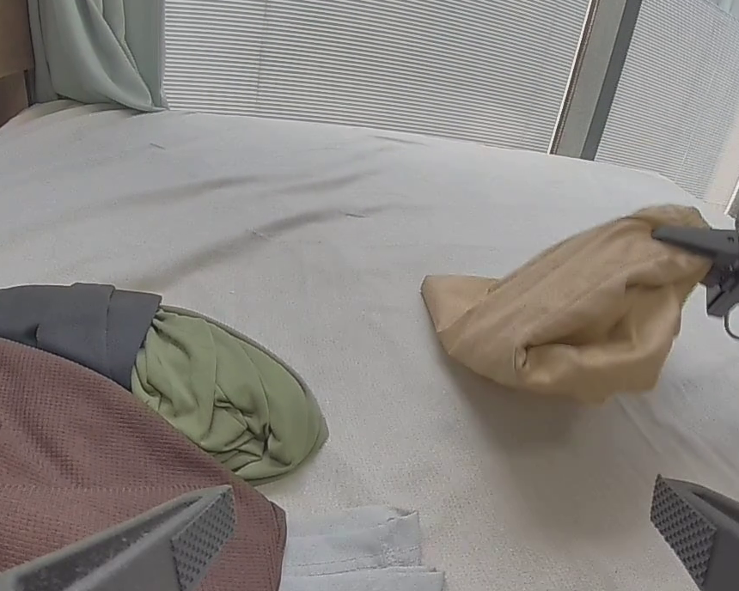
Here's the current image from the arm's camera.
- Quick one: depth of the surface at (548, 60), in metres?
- It's 1.26 metres away.
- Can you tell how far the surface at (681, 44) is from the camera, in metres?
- 1.20 metres or so.
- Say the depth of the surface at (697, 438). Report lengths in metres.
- Around 0.31 metres.
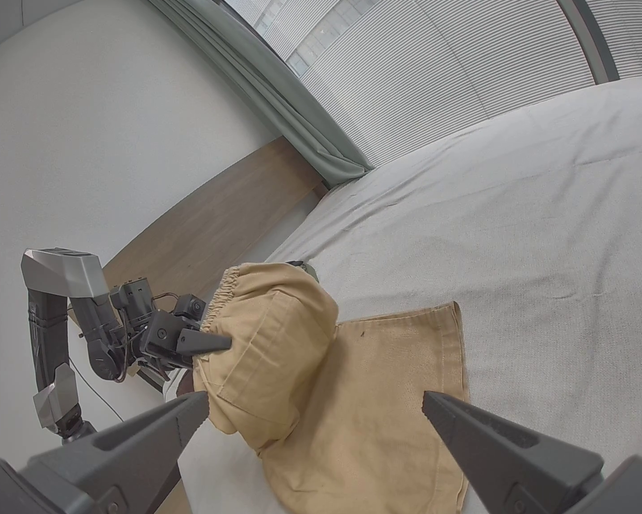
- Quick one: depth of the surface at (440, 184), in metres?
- It's 0.57 metres away.
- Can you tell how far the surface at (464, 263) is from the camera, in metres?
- 0.31 metres or so.
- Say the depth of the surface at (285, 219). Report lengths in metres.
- Around 1.34 metres.
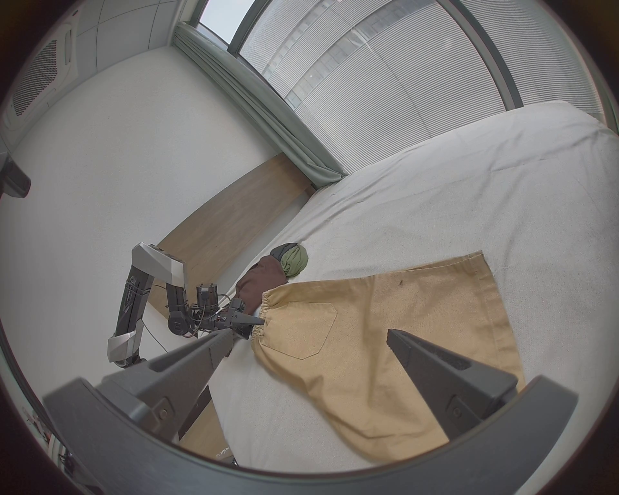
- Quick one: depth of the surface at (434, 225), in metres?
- It's 0.30 metres away.
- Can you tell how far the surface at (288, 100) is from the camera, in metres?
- 1.10 metres or so.
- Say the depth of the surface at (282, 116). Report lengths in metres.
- Around 1.06 metres.
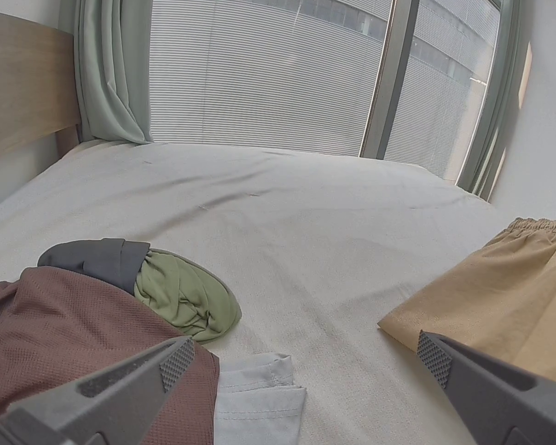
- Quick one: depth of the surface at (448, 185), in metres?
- It's 1.10 metres away.
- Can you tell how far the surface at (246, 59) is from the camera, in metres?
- 1.04 metres or so.
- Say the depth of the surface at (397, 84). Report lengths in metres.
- Around 1.18 metres.
